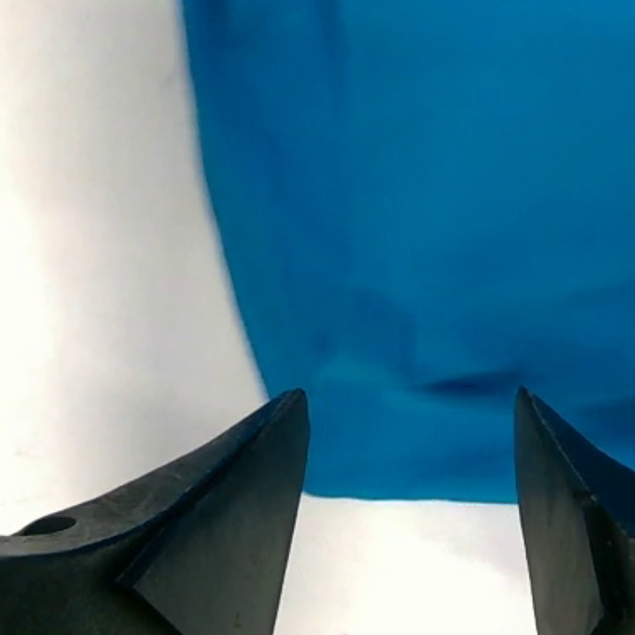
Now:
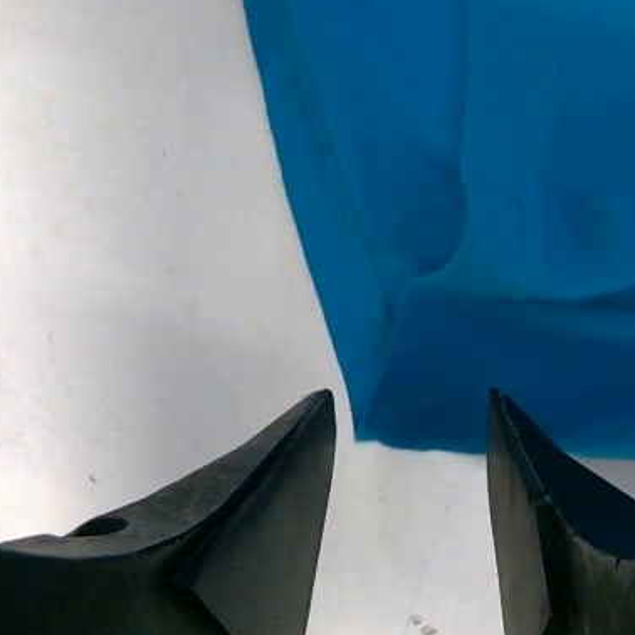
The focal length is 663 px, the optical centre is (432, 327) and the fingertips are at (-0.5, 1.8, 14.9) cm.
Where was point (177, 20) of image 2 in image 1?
[161, 192]
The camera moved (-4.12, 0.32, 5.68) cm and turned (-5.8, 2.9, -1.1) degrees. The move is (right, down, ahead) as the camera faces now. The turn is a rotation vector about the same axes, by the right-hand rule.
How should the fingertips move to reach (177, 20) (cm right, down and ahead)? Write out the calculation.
Same point in image 1: (161, 192)
Lens distortion: small
With the camera's turn undone = (161, 192) rotated by (5.8, -2.9, 1.1) degrees = (116, 111)
Disparity in y = 111 - 20 = 91 px
Pixels from centre = 111 - 327 = -216 px
Depth = (focal length * move down - pixels from centre * move ahead) / disparity = (663 * 0.32 - (-216) * 5.68) / 91 = (212.16 - (-1226.88)) / 91 = 1439.04 / 91 = 15.8 cm
Right of the camera = (x - centre x) * depth / focal length = (177 - 432) * 15.8 / 663 = -6.1 cm
Down from the camera = (y - centre y) * depth / focal length = (20 - 327) * 15.8 / 663 = -7.3 cm
From the fingertips = (right, down, depth) - fingertips = (-6.1, -7.3, 15.8) - (-0.5, 1.8, 14.9) = (-5.6, -9.1, 0.9) cm
Would closing now pinch that exact spot? no
